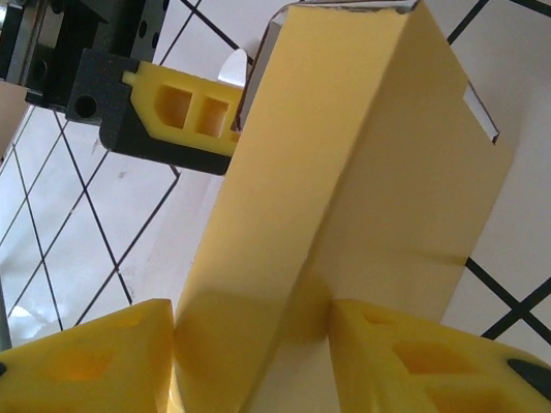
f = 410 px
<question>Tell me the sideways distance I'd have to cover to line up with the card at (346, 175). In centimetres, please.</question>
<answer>Right 1.7 cm</answer>
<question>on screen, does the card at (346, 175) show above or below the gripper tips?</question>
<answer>Above</answer>
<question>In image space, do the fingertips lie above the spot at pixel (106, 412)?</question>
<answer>Yes</answer>
